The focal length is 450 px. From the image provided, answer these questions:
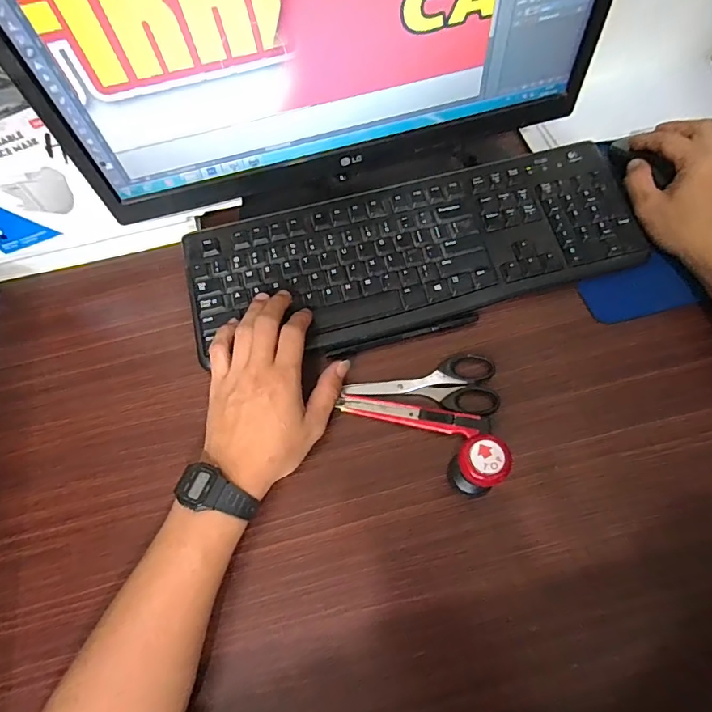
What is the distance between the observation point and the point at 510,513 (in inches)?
14.47

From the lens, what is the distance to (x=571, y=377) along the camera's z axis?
0.43 m

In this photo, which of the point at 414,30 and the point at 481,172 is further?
the point at 481,172

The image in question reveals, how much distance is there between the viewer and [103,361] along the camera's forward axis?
43.7 cm

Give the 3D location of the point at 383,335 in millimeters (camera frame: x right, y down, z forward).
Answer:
(26, -20, 428)

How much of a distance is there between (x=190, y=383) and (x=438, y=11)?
1.201 feet

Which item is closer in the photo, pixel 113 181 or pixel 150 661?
pixel 150 661

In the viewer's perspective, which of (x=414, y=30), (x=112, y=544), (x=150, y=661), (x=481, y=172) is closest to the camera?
(x=150, y=661)

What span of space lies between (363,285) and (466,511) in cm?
22.1

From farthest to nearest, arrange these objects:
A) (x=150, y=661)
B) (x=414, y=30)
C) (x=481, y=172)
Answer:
1. (x=481, y=172)
2. (x=414, y=30)
3. (x=150, y=661)

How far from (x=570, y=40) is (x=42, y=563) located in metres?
0.60

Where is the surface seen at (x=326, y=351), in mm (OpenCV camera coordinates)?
(-28, -4, 424)

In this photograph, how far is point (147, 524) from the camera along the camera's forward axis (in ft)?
1.24

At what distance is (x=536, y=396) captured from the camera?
16.94 inches

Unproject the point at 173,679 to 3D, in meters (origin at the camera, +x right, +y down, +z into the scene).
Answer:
(-0.117, 0.207, 0.291)

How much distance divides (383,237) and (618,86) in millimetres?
412

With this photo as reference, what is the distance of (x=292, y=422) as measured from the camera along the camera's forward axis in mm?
362

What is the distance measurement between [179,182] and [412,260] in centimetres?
22.1

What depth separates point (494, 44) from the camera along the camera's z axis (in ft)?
1.18

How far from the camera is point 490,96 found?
39.7 centimetres

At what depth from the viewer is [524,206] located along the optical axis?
1.486 ft

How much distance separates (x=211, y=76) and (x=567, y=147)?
0.36 meters

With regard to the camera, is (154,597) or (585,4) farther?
(585,4)
